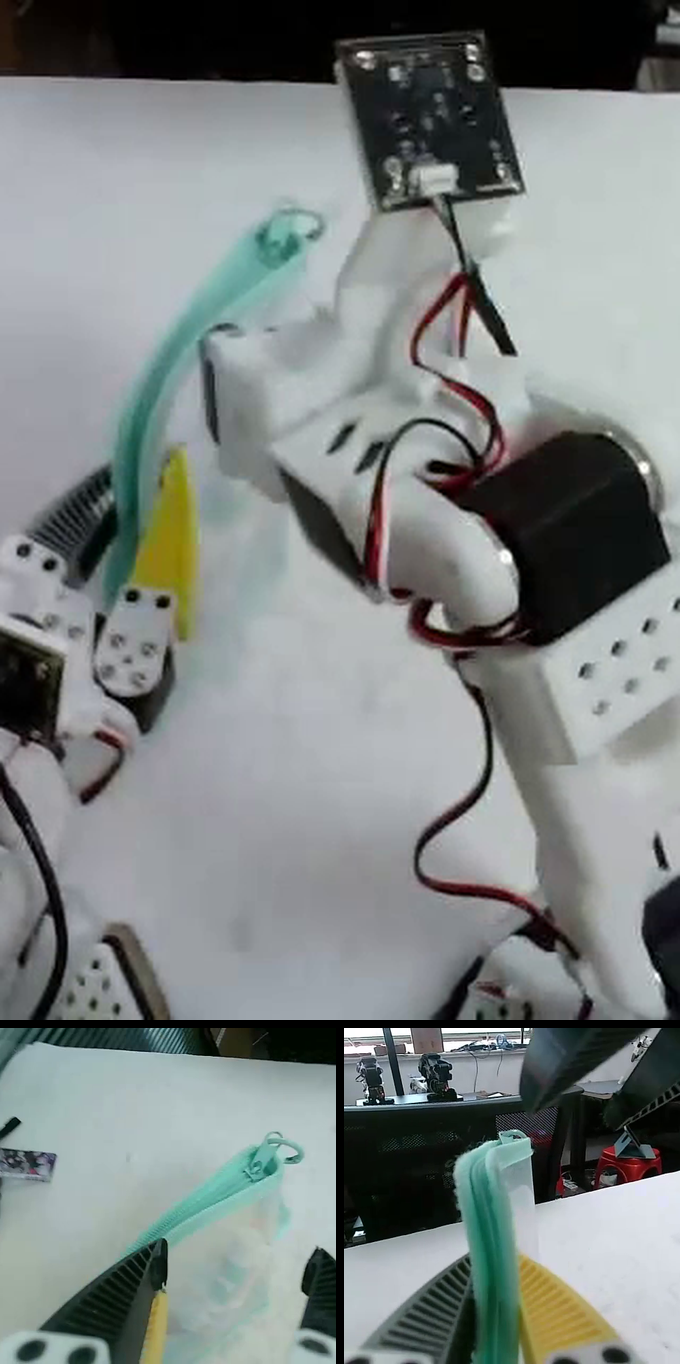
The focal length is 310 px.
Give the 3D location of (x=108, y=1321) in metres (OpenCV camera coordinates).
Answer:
(-0.016, 0.033, 0.086)

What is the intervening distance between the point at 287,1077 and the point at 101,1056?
0.346 m

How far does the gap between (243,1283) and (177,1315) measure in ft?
0.270

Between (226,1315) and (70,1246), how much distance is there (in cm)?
23.3

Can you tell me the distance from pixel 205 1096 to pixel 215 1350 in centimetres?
34.7

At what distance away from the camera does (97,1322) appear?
8.5 cm

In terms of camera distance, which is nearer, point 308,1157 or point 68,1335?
point 68,1335

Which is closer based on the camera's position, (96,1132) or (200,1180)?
(200,1180)

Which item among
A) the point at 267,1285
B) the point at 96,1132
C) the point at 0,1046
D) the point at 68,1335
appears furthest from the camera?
the point at 0,1046

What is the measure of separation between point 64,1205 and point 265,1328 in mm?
323

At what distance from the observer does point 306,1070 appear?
434 millimetres

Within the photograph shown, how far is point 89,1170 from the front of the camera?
0.493 meters

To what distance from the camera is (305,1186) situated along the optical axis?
0.363m

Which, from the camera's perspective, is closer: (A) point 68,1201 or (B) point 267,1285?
(B) point 267,1285

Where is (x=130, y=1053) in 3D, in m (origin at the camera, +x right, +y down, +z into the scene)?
(-0.067, -0.257, 0.578)

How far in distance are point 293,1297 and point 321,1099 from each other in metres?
0.258

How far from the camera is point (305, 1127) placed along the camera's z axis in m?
0.396

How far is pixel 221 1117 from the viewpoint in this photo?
0.449m

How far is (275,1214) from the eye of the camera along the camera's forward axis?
35.7 cm

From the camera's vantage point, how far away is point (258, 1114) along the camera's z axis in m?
0.430

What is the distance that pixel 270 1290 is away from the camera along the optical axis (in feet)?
1.077

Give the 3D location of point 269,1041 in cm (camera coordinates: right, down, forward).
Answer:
(20.6, -31.6, 63.4)

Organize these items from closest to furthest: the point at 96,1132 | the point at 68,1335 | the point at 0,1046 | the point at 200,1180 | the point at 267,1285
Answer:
the point at 68,1335, the point at 267,1285, the point at 200,1180, the point at 96,1132, the point at 0,1046
